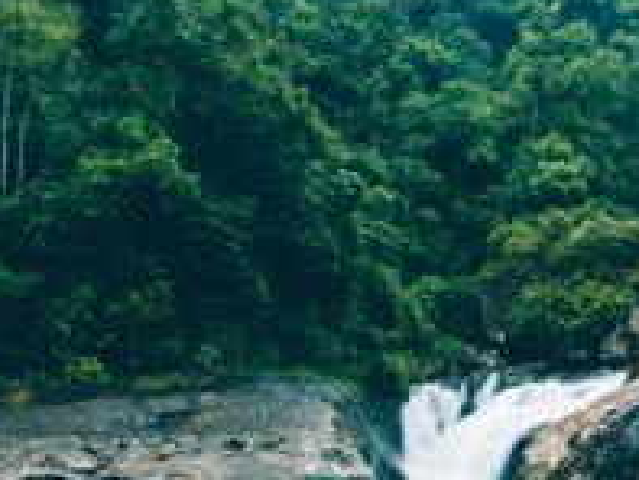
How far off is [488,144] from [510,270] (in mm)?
9305

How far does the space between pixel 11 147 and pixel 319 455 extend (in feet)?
47.0

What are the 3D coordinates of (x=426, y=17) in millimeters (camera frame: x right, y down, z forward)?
(6554, -13210, 62817)

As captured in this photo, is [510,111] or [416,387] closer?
[416,387]

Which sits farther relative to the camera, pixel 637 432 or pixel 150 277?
pixel 150 277

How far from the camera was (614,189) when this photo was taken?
4207 centimetres

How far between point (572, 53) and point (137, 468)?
40.8 meters

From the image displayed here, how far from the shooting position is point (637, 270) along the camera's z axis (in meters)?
32.8

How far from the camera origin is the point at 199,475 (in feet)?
52.6

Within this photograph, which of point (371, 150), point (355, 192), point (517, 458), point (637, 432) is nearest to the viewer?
point (637, 432)

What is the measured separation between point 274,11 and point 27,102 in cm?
2240

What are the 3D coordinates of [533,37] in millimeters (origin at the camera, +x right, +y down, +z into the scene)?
(10834, -10212, 52034)

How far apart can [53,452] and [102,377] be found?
576cm

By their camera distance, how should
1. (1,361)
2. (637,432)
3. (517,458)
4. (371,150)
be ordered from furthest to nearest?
(371,150) → (1,361) → (517,458) → (637,432)

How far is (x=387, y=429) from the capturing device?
23.2 m

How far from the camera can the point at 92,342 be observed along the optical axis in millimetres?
23931

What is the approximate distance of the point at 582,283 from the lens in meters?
32.3

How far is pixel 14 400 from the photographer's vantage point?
2081cm

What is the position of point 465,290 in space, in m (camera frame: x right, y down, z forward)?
(5.04, 1.72, 35.35)

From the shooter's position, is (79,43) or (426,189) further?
(426,189)

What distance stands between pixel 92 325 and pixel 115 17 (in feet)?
34.4

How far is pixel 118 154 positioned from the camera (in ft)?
82.8

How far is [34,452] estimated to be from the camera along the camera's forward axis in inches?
676
